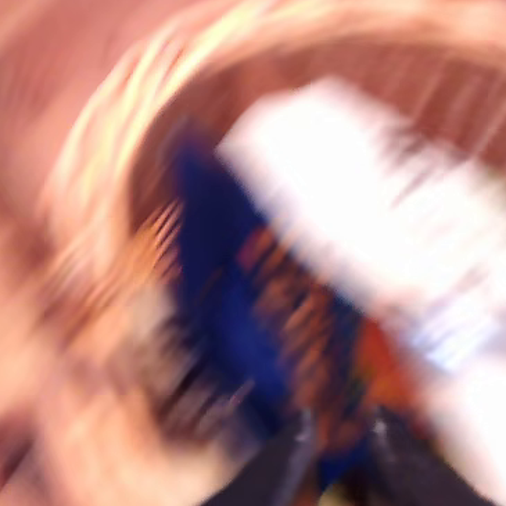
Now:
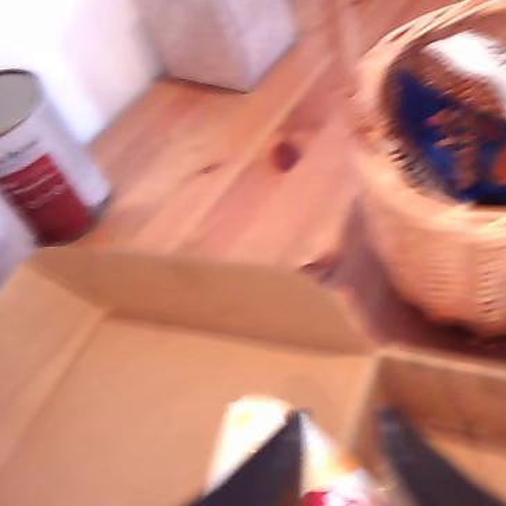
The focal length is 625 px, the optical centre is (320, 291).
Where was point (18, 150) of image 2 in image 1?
out of view
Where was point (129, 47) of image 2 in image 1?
out of view
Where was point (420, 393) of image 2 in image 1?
out of view
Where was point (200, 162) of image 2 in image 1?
out of view
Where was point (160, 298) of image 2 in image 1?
out of view
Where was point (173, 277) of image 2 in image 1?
out of view
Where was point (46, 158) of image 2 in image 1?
out of view
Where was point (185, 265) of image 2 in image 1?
out of view
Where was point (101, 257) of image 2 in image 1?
out of view
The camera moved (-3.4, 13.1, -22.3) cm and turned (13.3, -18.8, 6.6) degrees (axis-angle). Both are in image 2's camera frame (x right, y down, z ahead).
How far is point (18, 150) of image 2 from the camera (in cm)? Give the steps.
Match in image 1: out of view, so can't triangulate
Depth ≈ 48.2 cm
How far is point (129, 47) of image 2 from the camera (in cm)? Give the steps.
Match in image 1: out of view, so can't triangulate
Depth ≈ 66.2 cm
